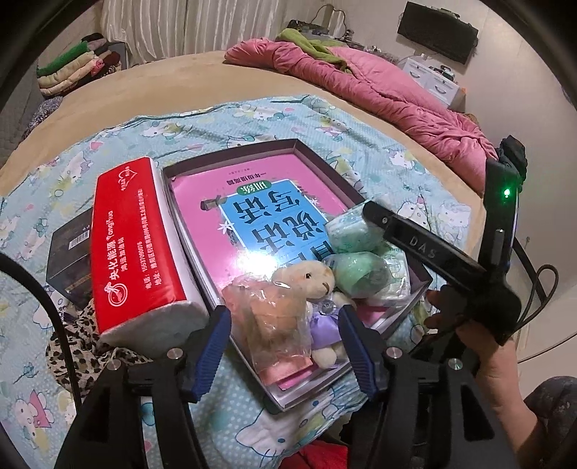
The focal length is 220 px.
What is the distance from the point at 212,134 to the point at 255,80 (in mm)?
482

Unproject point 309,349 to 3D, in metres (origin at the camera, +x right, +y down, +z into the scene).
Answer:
(0.018, 0.076, 0.161)

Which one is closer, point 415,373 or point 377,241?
point 415,373

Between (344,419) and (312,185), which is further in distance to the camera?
(312,185)

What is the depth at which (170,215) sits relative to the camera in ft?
0.580

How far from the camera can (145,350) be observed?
0.128 metres

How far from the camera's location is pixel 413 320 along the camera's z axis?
23.1 centimetres

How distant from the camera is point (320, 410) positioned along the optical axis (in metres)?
0.168

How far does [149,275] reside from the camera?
0.120m

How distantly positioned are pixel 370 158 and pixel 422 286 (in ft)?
0.898

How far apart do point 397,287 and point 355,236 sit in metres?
0.073

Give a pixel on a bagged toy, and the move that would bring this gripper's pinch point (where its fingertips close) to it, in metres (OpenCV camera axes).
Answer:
[269,325], offset (-0.011, 0.012, 0.005)

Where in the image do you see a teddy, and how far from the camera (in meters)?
[307, 280], 0.188 meters

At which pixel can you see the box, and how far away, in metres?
(299, 144), 0.337 metres

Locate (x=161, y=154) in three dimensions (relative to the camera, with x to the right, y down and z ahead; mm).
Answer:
(-220, -171, 316)

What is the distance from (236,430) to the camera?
13.9cm

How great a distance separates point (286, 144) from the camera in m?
0.336

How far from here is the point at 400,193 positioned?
354 millimetres

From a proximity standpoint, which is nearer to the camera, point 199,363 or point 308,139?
point 199,363

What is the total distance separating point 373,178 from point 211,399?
39.8 cm

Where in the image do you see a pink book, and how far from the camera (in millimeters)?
(260, 191), 289 millimeters
